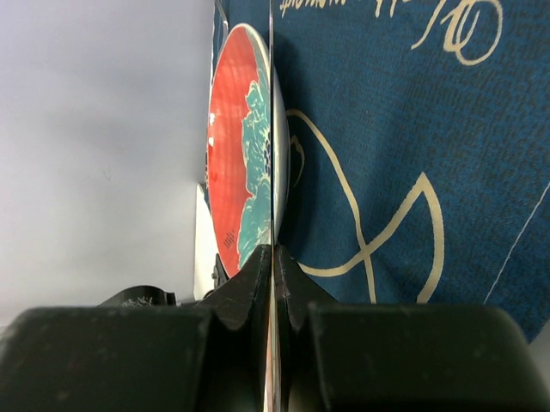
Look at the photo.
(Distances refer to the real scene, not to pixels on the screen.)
(1) Distance between the spot at (297, 99) and the spot at (13, 118) please
Solution: 46.2 centimeters
(2) How far into the scene is the spot at (472, 356), counting from the camera?
Solution: 3.0 centimeters
(3) From the camera's point of view, is the spot at (13, 118) or the spot at (491, 262) farther away?
Solution: the spot at (13, 118)
(4) How far is the spot at (346, 201) from me, looking through this camera?
Solution: 17.4 centimeters
(5) What is the distance between the camera and the spot at (255, 291)?
Solution: 9.2 centimeters
